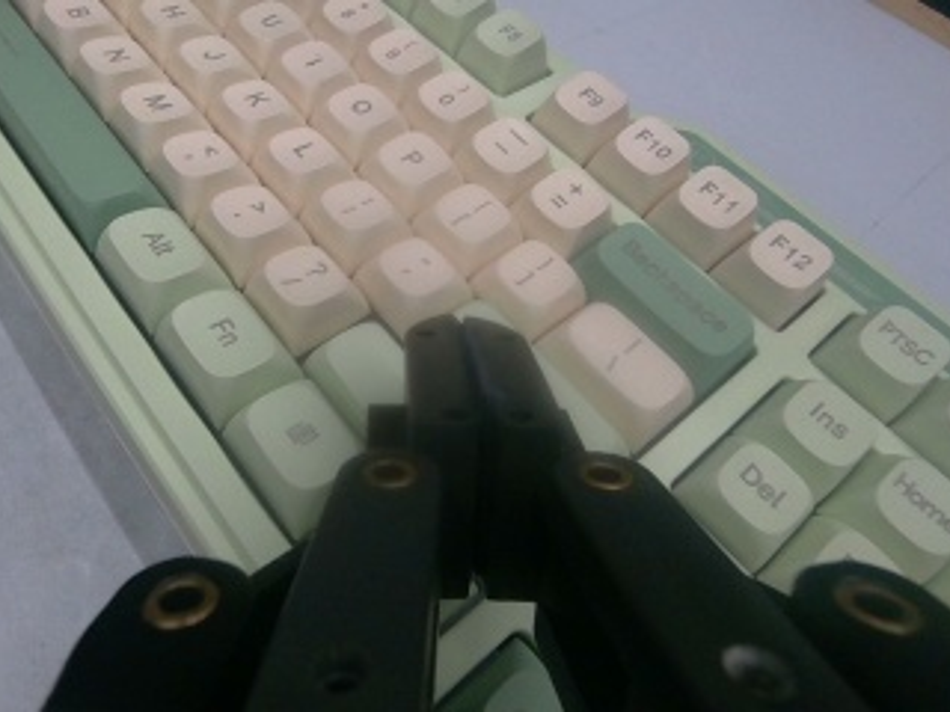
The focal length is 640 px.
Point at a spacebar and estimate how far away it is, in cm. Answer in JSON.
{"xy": [81, 164], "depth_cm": 12.6}
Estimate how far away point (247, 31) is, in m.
0.155
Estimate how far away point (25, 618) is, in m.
0.107
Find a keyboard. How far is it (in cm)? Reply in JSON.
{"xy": [277, 179], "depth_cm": 13.4}
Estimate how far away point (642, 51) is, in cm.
24.1
